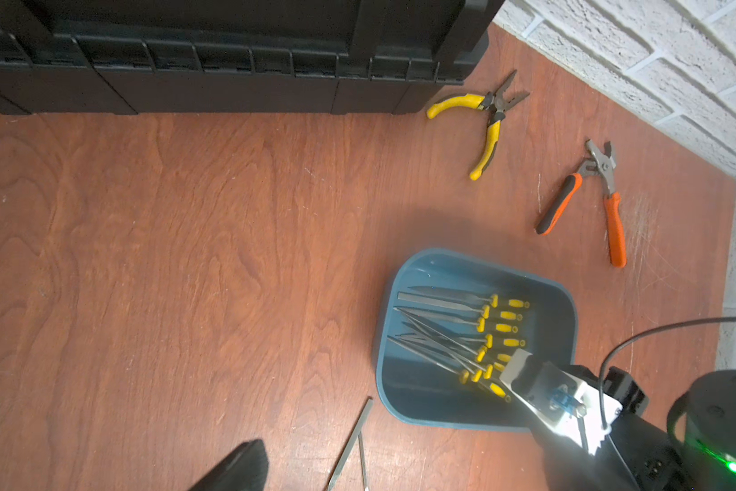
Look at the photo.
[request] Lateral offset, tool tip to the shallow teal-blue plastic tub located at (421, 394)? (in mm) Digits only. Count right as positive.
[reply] +16
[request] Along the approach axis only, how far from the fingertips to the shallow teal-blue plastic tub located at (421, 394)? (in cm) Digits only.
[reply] 19.2
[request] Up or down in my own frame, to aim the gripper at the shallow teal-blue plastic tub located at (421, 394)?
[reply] down
